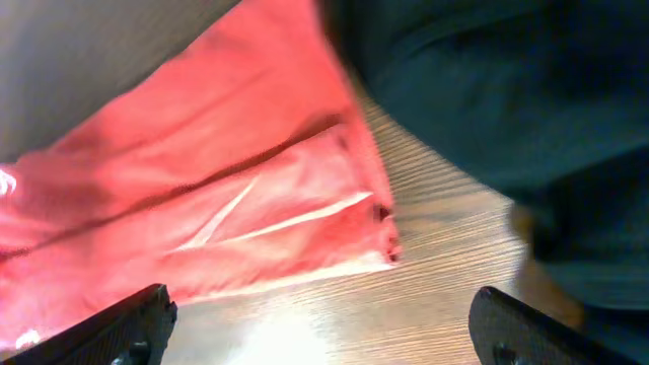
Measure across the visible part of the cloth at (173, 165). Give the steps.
Actual size ≈ 19.0 cm
Endpoints: (154, 72), (202, 299)
Apparent size = √((202 - 154)² + (299 - 72)²) = 232 px
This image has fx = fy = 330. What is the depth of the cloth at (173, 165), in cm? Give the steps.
Distance = focal length · actual size / apparent size = 330 · 19.0 / 232 = 27.0 cm
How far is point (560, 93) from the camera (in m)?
0.133
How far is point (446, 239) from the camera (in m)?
0.196
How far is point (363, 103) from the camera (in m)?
0.192
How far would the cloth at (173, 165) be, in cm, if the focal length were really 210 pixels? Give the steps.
Distance = focal length · actual size / apparent size = 210 · 19.0 / 232 = 17.2 cm
